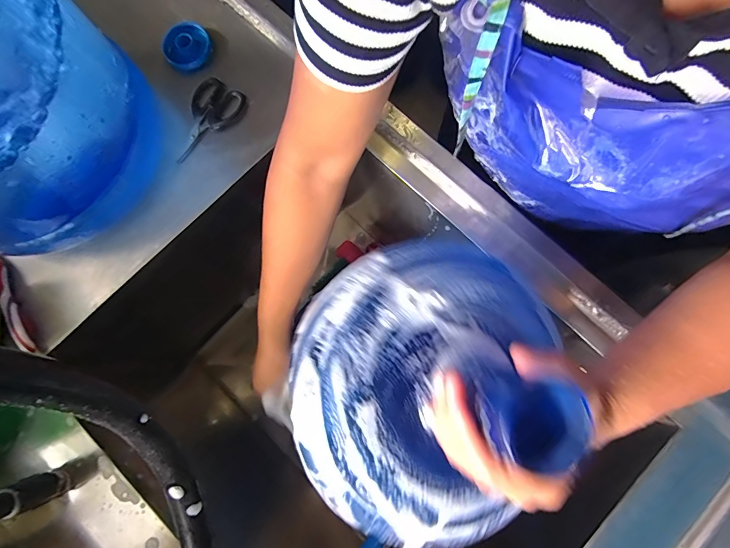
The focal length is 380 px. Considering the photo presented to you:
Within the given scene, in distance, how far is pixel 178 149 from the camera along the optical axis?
0.434 metres

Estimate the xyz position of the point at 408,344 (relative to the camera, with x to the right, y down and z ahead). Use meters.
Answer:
(0.033, 0.054, 0.288)

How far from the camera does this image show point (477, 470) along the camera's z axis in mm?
211

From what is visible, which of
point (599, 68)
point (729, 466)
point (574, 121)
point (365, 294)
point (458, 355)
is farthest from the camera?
point (729, 466)

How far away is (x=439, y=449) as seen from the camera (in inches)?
11.14

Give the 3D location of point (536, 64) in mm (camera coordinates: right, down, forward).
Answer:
(92, -112, 201)

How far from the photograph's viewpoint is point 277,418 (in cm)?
48.5

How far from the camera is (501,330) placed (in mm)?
303

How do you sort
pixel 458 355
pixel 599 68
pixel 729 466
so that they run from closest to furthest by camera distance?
pixel 599 68
pixel 458 355
pixel 729 466

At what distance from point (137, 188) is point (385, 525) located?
398 mm

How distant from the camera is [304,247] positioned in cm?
41.3

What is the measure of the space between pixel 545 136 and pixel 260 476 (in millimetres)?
817

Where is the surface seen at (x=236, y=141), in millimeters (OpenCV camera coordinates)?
(-151, -155, 442)

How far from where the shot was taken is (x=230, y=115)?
44.8 cm

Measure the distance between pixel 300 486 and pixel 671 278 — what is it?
82.0 cm

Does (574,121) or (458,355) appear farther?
(458,355)

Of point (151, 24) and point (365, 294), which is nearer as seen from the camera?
point (365, 294)

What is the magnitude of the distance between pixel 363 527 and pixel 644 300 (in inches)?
22.82

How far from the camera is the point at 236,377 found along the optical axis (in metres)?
0.701

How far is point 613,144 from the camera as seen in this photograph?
215 mm

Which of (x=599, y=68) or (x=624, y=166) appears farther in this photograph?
(x=624, y=166)

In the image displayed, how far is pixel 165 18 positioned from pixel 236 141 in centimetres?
19.8

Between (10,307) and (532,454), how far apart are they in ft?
1.661
